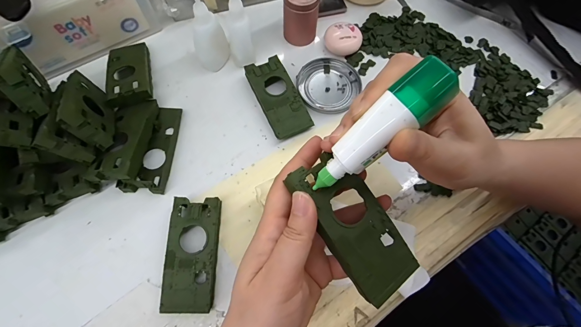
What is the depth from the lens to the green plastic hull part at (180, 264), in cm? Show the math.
Edge pixels: (196, 203), (186, 312)
Physical span across the line of sight ≈ 10.7 cm
Span in pixels = √((196 - 186)² + (312 - 203)²) = 109 px
Focal length ≈ 280 px
Distance = focal length · physical span / span in pixels = 280 · 10.7 / 109 = 27.5 cm
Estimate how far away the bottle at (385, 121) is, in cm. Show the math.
Edge pixels: (314, 190), (449, 68)
Physical span across the line of sight ≈ 10.6 cm
Span in pixels = √((449 - 314)² + (190 - 68)²) = 182 px
Distance = focal length · physical span / span in pixels = 280 · 10.6 / 182 = 16.3 cm
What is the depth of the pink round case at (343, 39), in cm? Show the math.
Edge pixels: (323, 37), (362, 37)
Physical span across the line of sight ≈ 5.2 cm
Span in pixels = 362 - 323 = 39 px
Distance = focal length · physical span / span in pixels = 280 · 5.2 / 39 = 37.3 cm
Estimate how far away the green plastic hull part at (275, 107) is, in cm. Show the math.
Edge pixels: (253, 63), (290, 137)
Physical span across the line of sight ≈ 9.9 cm
Span in pixels = √((290 - 253)² + (137 - 63)²) = 83 px
Distance = focal length · physical span / span in pixels = 280 · 9.9 / 83 = 33.4 cm
